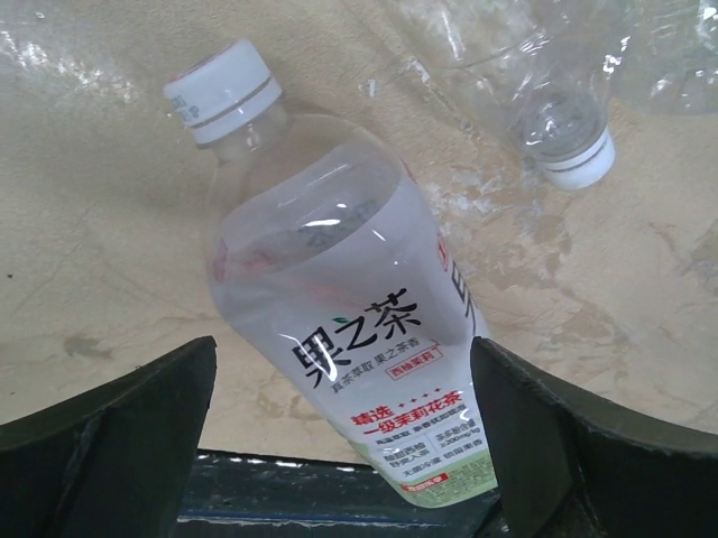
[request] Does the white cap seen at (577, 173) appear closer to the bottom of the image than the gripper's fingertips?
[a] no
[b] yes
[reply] [a] no
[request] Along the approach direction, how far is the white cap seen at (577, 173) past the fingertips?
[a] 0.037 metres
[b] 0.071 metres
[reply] [b] 0.071 metres
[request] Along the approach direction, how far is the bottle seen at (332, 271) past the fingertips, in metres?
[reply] 0.007 metres.
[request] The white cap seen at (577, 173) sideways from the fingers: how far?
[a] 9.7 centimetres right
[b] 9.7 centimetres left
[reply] [a] 9.7 centimetres right
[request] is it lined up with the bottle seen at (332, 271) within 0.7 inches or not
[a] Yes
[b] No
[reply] [b] No
